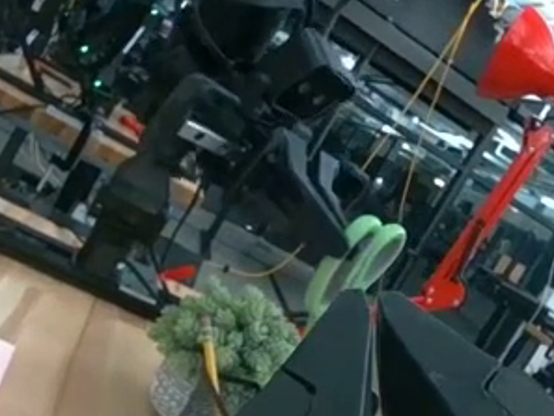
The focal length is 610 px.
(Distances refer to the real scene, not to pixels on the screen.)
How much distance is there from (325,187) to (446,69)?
14.467 feet

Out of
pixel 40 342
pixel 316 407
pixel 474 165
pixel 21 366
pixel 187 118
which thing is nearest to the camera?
pixel 316 407

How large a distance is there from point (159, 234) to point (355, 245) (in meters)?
0.471

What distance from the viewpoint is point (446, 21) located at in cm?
447.7

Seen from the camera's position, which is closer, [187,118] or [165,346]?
[187,118]

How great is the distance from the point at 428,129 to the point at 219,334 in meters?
4.200

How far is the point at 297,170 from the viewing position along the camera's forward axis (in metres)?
0.351

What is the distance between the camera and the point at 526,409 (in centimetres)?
6.4

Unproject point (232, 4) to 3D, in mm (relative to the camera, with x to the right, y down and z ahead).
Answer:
(-28, -132, 401)

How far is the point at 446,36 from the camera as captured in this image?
14.736ft

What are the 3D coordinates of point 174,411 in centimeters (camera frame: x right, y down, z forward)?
(-9.2, 18.4, 56.1)

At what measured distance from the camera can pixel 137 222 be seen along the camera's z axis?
0.755m

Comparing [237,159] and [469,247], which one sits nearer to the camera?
[237,159]

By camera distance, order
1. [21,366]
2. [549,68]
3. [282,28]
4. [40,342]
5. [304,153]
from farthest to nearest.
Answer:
[549,68], [40,342], [21,366], [282,28], [304,153]

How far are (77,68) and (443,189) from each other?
313.1 cm

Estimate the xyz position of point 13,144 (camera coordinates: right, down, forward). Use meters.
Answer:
(-1.113, -0.270, 2.690)

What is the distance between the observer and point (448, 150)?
14.837 ft

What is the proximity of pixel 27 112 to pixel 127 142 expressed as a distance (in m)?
0.273

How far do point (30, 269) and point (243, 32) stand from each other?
46.6 cm

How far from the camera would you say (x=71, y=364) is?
593 mm

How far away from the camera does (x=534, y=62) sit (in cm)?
72.9

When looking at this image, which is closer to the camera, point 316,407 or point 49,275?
point 316,407

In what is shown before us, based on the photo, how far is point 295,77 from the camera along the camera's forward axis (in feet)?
1.218
